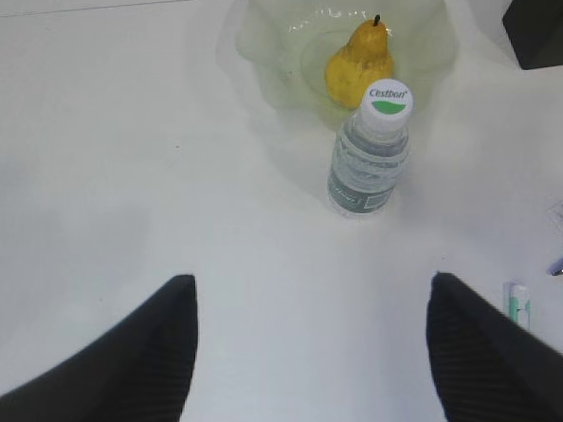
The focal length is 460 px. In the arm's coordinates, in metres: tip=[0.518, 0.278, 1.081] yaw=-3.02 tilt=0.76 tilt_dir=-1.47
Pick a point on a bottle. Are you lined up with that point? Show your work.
Bottle: pixel (372, 143)
Going straight down, the gripper lands at: (298, 355)
Offset right in the image ≈ 0.047 m
Offset up in the image ≈ 0.130 m
Image right, in the arm's axes = (cos(yaw), sin(yaw)) = (cos(-3.02), sin(-3.02)) = (-0.993, -0.121)
Image up, in the arm's axes = (-sin(yaw), cos(yaw)) = (0.121, -0.993)
Move = offset right × image right + offset up × image up = 0.047 × (-0.993, -0.121) + 0.130 × (0.121, -0.993) = (-0.031, -0.135) m
Target = tip + move = (0.518, 0.278) + (-0.031, -0.135) = (0.487, 0.143) m
Length of the move = √((-0.031)² + (-0.135)²) = 0.139 m
Lined up (within 0.02 m)? 0.139 ≥ 0.02, so no
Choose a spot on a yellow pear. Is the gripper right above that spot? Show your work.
Yellow pear: pixel (363, 62)
Going straight down, the gripper lands at: (298, 355)
Offset right in the image ≈ 0.056 m
Offset up in the image ≈ 0.256 m
Image right, in the arm's axes = (cos(yaw), sin(yaw)) = (cos(-3.02), sin(-3.02)) = (-0.993, -0.121)
Image up, in the arm's axes = (-sin(yaw), cos(yaw)) = (0.121, -0.993)
Move = offset right × image right + offset up × image up = 0.056 × (-0.993, -0.121) + 0.256 × (0.121, -0.993) = (-0.025, -0.261) m
Target = tip + move = (0.518, 0.278) + (-0.025, -0.261) = (0.493, 0.017) m
Length of the move = √((-0.025)² + (-0.261)²) = 0.262 m
Lined up (within 0.02 m)? 0.262 ≥ 0.02, so no
